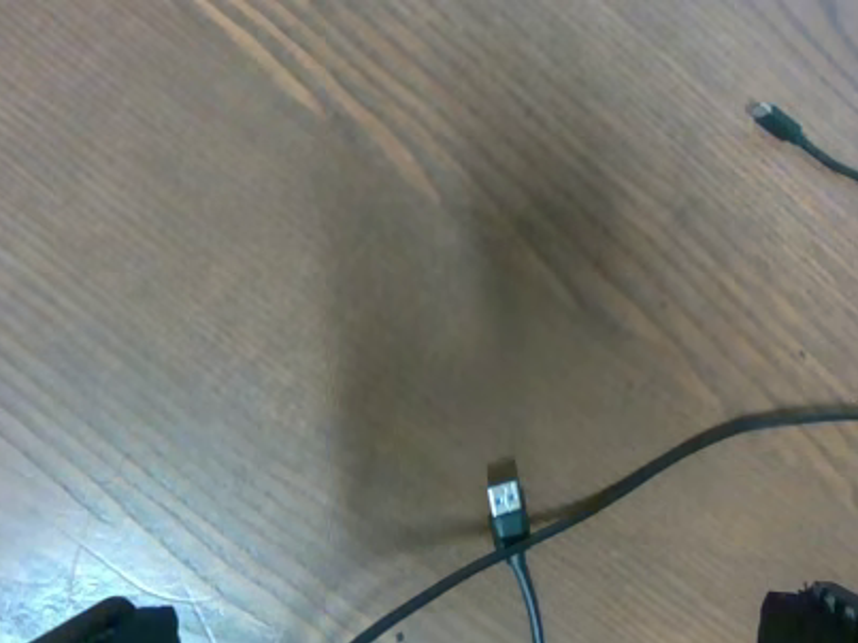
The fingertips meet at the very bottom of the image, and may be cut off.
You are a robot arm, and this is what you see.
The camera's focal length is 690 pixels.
Side of the small plug at (x=782, y=126) with respect to the end effector: left or right? Right.
if the hand moves 13 cm straight ahead, does it still fall short of the small plug at (x=782, y=126) Yes.
